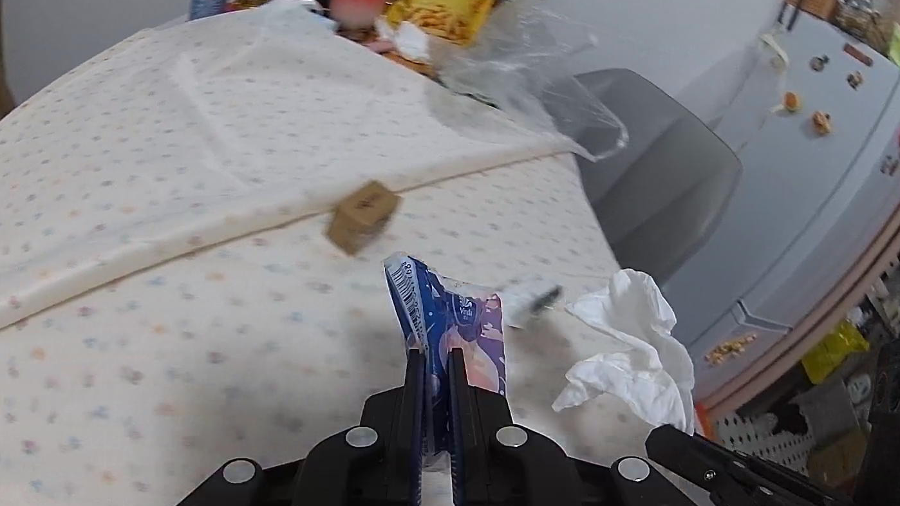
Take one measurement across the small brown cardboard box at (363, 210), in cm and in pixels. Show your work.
True size ≈ 5.4 cm
Edge pixels: (339, 248), (382, 184)
Size in the image = √((382 - 339)² + (248 - 184)²) = 77 px
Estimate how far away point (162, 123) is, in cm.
28.5
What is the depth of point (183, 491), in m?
0.129
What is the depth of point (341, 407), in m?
0.190
